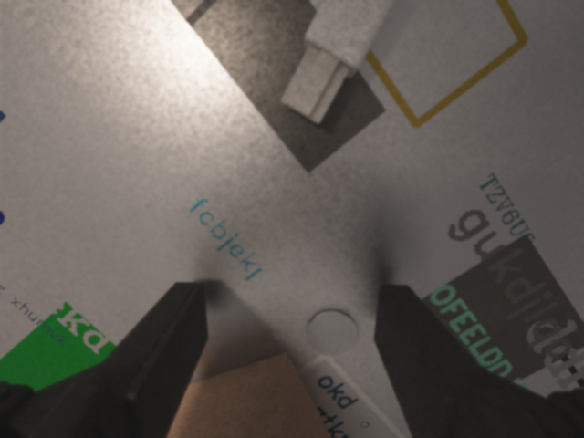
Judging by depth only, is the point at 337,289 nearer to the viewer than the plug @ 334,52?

No.

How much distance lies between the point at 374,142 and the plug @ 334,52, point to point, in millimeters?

Approx. 29 millimeters.

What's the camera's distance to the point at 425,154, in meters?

Approx. 0.088 meters.

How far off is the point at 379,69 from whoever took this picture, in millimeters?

Approx. 82 millimeters.

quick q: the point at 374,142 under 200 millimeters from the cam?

Yes.

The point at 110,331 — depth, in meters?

Approx. 0.111 meters.

